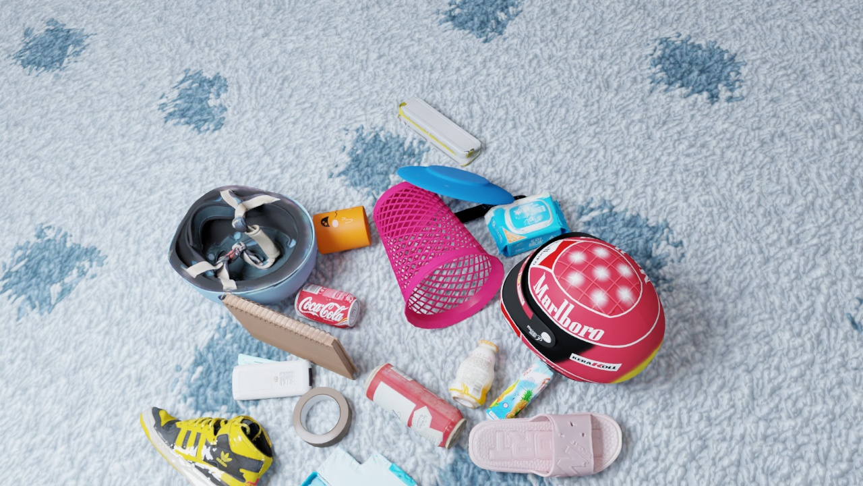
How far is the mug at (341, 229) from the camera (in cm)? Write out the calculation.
Opposite edges: (315, 235), (368, 225)
True span parallel to the image plane ≈ 10.5 cm
Span in the image = √((368 - 315)² + (235 - 225)²) = 54 px
Focal length ≈ 620 px
Distance = focal length × true span / span in the image = 620 × 10.5 / 54 = 120.6 cm
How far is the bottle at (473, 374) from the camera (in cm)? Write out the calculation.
Opposite edges: (492, 342), (462, 404)
True span parallel to the image plane ≈ 11.4 cm
Span in the image = √((492 - 462)² + (404 - 342)²) = 69 px
Distance = focal length × true span / span in the image = 620 × 11.4 / 69 = 102.4 cm
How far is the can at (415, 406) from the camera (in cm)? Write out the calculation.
Opposite edges: (369, 374), (458, 435)
True span parallel to the image plane ≈ 17.4 cm
Span in the image = √((458 - 369)² + (435 - 374)²) = 108 px
Distance = focal length × true span / span in the image = 620 × 17.4 / 108 = 99.9 cm
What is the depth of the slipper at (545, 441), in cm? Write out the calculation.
Opposite edges: (468, 448), (622, 442)
True span parallel to the image plane ≈ 23.2 cm
Span in the image = √((622 - 468)² + (448 - 442)²) = 154 px
Distance = focal length × true span / span in the image = 620 × 23.2 / 154 = 93.4 cm
